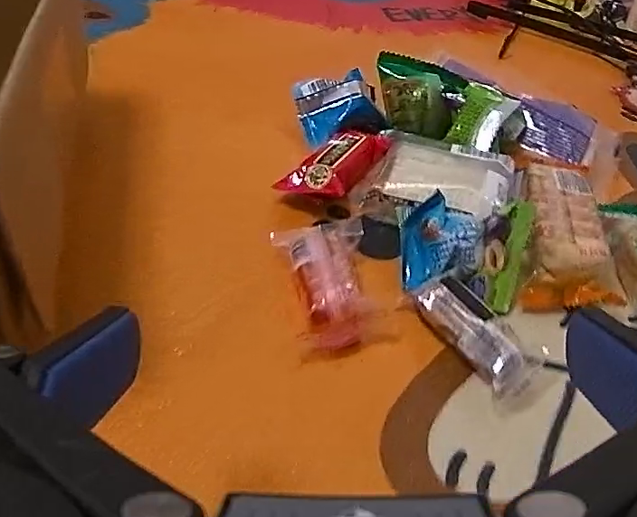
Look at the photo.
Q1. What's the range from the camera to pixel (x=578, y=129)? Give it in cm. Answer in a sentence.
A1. The range from the camera to pixel (x=578, y=129) is 37.9 cm.

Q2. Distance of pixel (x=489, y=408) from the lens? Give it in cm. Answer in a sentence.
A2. The camera sees pixel (x=489, y=408) at a depth of 26.1 cm.

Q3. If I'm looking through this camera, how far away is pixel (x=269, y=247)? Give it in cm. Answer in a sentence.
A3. The estimated depth of pixel (x=269, y=247) from the camera is 31.4 cm.

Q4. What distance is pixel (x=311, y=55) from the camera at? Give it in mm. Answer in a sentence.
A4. The estimated depth of pixel (x=311, y=55) from the camera is 468 mm.

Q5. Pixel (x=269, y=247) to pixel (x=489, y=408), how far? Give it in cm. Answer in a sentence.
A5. From pixel (x=269, y=247) to pixel (x=489, y=408) it is 12.4 cm.

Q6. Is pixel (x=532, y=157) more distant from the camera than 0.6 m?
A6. Nope

